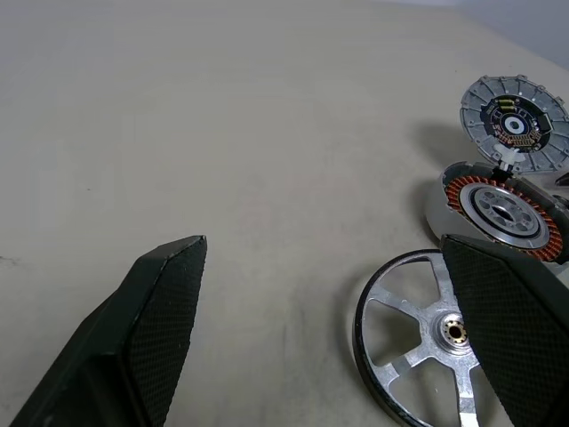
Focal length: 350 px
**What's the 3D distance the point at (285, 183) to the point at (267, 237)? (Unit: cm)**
4.7 cm

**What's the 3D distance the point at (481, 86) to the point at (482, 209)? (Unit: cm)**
10.4 cm

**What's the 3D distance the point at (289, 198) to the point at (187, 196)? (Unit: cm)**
5.9 cm

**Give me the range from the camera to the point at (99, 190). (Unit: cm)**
18.7 cm

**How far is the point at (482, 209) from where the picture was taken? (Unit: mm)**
202 mm

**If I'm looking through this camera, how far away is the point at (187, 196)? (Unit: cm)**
19.6 cm

